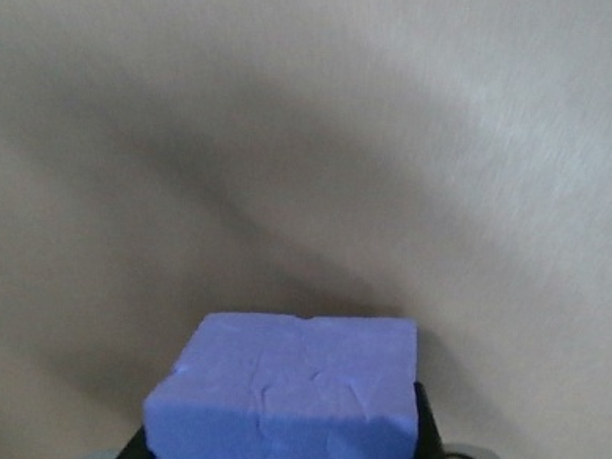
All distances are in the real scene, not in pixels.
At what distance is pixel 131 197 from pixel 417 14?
0.099m

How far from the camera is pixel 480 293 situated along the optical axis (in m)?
0.176

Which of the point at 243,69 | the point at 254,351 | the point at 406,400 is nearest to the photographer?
the point at 406,400

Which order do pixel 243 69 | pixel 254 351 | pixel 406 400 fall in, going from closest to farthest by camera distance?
pixel 406 400
pixel 254 351
pixel 243 69

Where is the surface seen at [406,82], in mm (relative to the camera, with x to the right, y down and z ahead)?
(28, -41, 168)

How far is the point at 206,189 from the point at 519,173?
0.090 meters

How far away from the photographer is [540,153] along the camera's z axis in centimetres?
16.6

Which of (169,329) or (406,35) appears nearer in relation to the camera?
(406,35)

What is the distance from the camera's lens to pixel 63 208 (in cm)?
18.9

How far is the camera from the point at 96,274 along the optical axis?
7.52 inches

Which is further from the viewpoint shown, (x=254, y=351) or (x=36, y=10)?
(x=36, y=10)

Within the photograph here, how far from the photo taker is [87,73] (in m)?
0.180

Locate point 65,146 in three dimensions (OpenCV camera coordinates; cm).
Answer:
(-7.2, -2.5, 18.5)

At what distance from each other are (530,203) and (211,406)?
0.102m

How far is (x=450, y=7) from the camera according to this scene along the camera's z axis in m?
0.162

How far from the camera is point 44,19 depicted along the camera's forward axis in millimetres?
179

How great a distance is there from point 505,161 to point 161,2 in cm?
10.8

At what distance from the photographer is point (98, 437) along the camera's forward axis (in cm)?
20.1

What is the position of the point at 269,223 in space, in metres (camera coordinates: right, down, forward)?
(-0.010, -0.002, 0.181)

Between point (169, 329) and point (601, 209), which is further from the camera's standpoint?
point (169, 329)

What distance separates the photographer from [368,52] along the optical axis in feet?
0.550

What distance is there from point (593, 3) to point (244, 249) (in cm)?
12.0

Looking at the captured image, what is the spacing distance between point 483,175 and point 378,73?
1.63 inches
